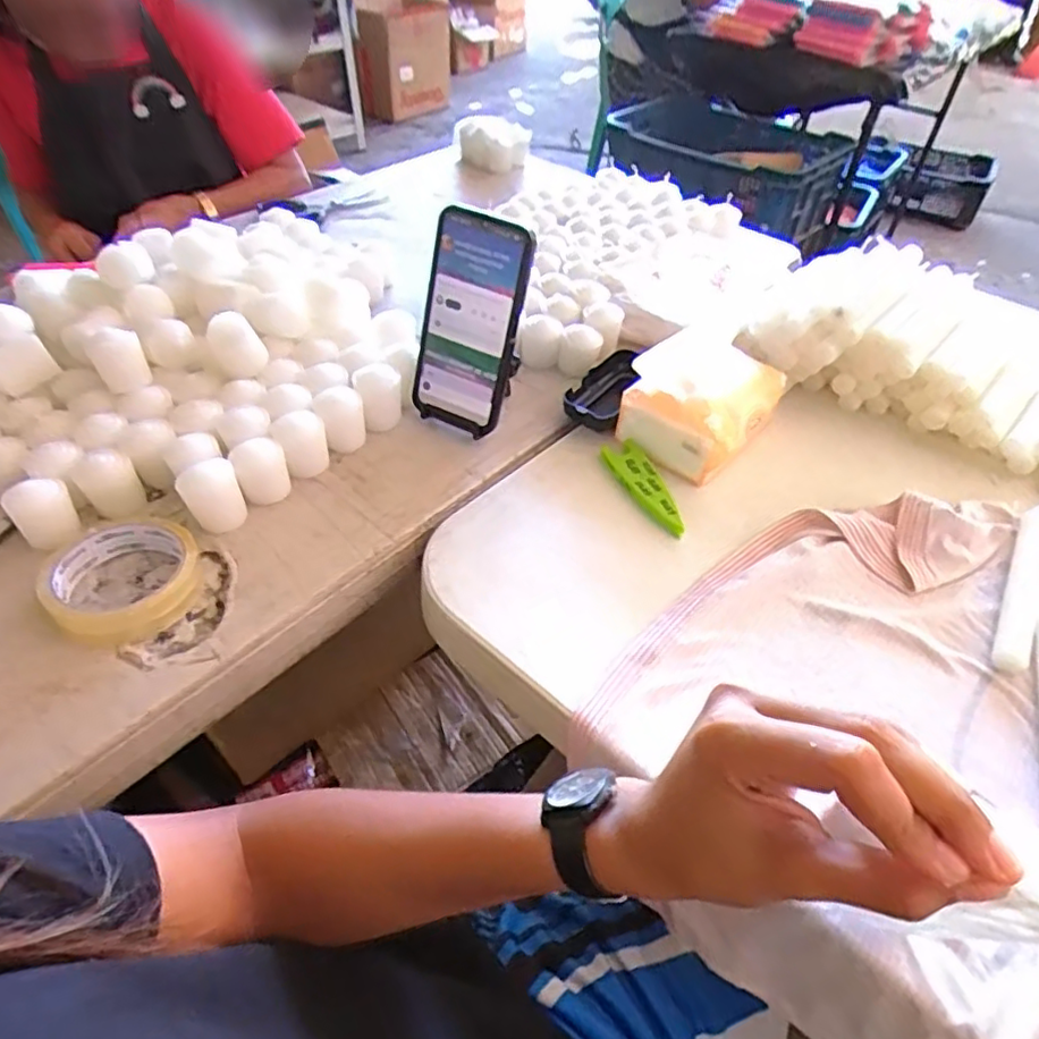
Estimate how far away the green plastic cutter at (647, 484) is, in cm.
54.6
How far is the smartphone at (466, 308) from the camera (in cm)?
54.1
